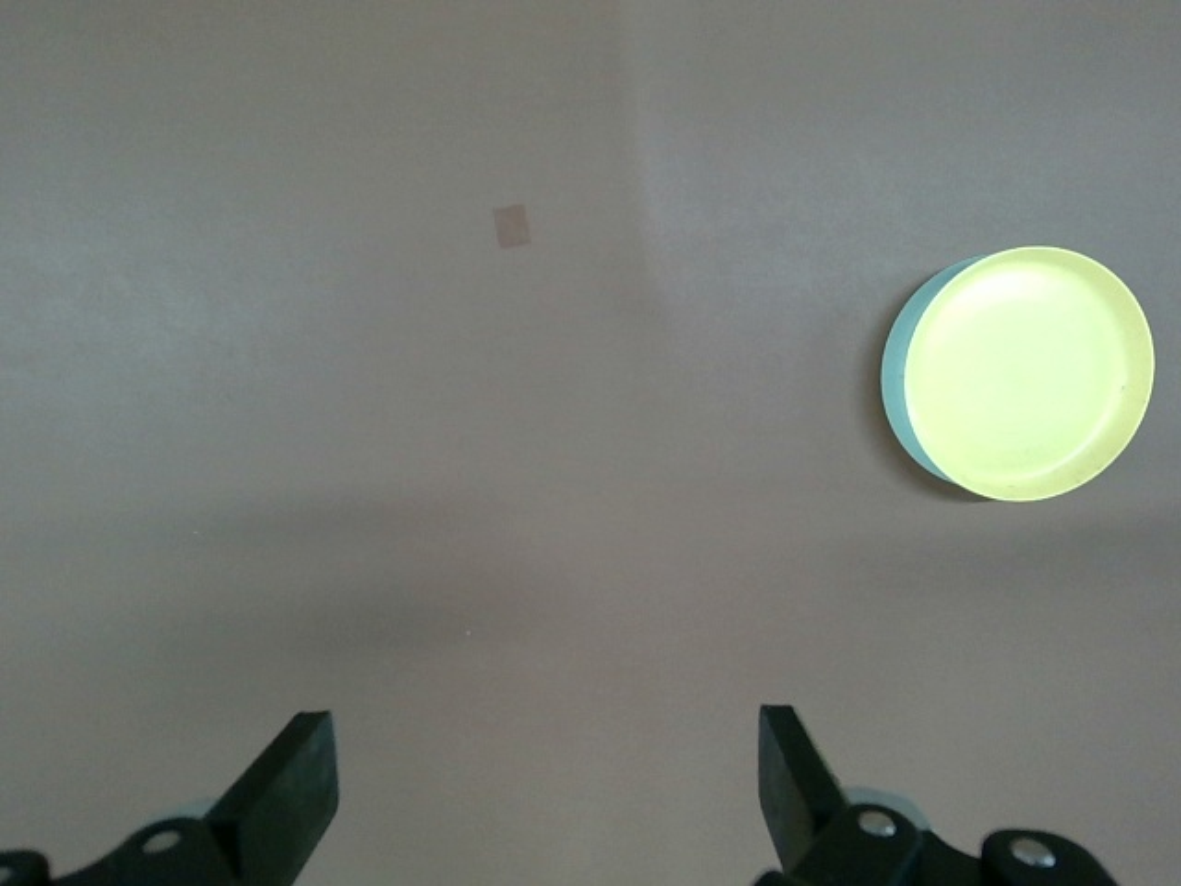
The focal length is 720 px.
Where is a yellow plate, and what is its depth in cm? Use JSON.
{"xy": [1030, 349], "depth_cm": 53.4}
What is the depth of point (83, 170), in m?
0.522
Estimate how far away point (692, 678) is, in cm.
57.7
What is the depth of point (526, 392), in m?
0.546
